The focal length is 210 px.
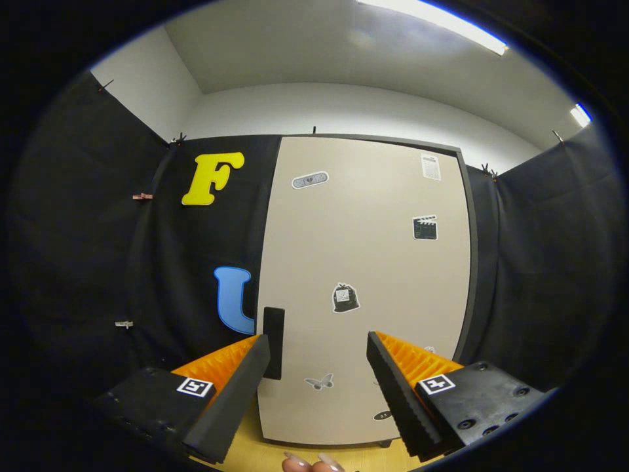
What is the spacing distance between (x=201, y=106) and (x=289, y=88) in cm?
62.6

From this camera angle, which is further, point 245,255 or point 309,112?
point 309,112

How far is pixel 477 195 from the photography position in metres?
0.87

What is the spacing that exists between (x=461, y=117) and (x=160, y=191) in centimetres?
193.4

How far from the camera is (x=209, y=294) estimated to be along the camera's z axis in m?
0.73

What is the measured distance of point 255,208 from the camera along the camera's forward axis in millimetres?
806

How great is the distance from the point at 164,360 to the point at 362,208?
1061 millimetres

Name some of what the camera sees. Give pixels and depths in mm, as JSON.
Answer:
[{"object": "shut shoe cabinet door", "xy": [365, 262], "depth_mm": 284}]

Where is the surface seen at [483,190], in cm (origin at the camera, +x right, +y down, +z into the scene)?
(90.8, -29.6, 87.7)

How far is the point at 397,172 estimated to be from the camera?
1.029ft

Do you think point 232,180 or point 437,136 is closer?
point 232,180

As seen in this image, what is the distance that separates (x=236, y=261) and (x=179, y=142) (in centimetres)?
85.3

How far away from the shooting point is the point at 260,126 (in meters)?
0.98

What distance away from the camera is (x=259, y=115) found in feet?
3.29

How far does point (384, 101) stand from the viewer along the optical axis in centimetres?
104.5

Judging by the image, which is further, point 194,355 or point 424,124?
point 424,124

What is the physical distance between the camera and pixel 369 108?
1.02 metres

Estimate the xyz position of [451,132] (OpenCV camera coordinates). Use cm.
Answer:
(84.3, -75.9, 99.2)
